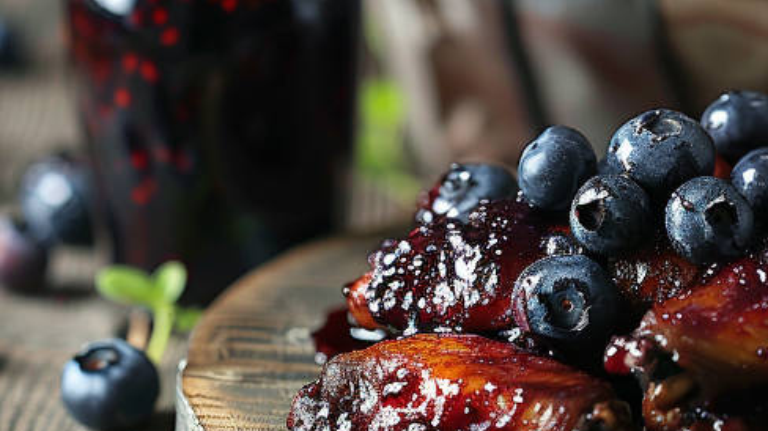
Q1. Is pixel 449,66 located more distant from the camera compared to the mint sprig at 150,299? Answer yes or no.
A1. yes

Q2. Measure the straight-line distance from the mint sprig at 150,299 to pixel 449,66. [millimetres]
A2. It's about 103mm.

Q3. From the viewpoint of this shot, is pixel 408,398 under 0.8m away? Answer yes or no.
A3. yes

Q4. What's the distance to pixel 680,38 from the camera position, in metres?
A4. Its depth is about 0.453m.

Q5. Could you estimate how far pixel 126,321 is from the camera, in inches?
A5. The camera is 17.3in from pixel 126,321.

